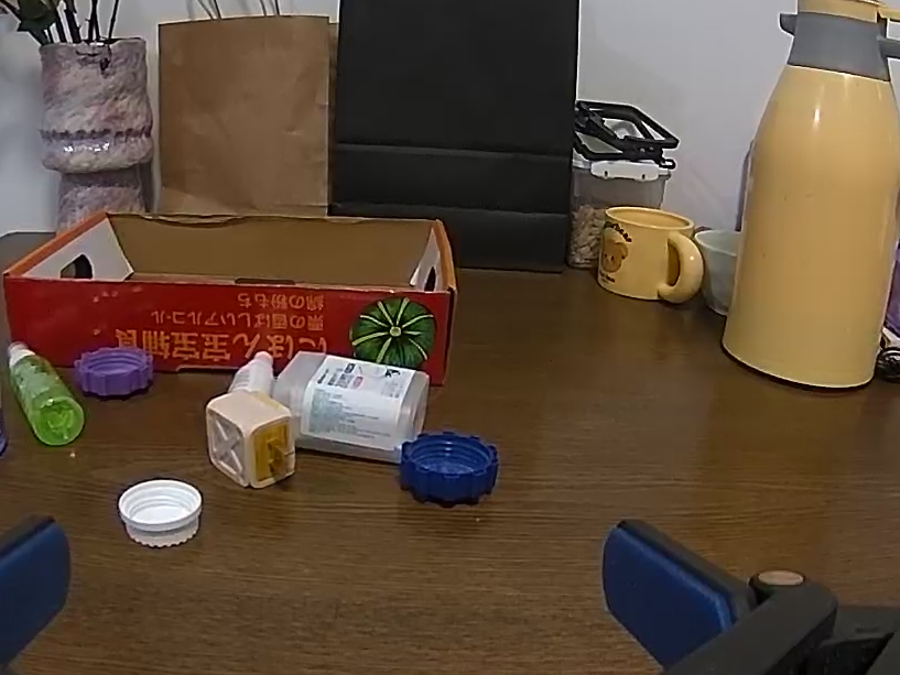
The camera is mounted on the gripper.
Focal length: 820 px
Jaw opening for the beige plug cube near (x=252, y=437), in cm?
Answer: ~5.0 cm
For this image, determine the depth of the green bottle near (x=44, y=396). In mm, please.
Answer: ~473 mm
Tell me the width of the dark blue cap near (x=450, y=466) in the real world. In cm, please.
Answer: ~5.3 cm
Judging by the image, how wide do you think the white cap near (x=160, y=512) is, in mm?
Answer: ~42 mm
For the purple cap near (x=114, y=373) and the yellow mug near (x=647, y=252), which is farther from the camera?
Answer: The yellow mug
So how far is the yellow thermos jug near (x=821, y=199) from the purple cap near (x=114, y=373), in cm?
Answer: ~52.7 cm
